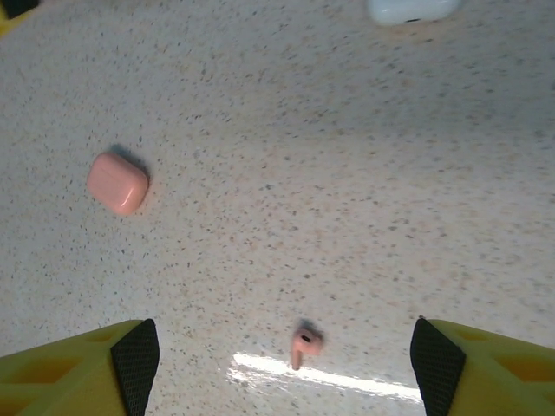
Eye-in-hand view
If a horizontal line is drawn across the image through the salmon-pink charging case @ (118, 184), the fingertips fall below it.
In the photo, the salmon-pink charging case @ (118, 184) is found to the left of the gripper.
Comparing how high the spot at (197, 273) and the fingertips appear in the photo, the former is higher.
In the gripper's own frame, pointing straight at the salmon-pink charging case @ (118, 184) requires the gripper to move down.
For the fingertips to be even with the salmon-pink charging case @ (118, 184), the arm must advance 204 millimetres.
